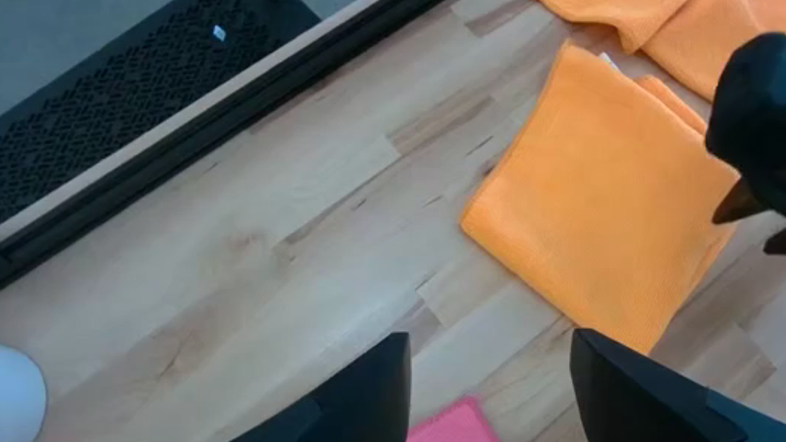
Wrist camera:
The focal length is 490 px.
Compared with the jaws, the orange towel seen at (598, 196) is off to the right.
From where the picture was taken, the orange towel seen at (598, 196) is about 37.5 centimeters away.
